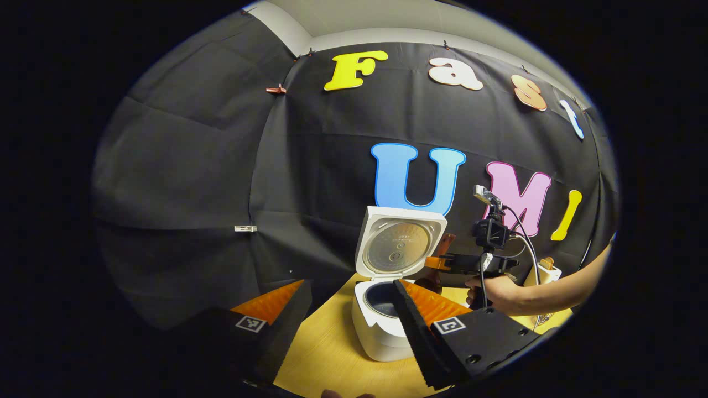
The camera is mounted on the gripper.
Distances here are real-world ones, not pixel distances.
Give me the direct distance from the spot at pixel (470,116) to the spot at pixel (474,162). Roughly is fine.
approx. 8 inches

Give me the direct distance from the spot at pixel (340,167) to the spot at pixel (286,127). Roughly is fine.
approx. 13 inches

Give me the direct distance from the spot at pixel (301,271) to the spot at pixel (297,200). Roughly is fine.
approx. 15 inches

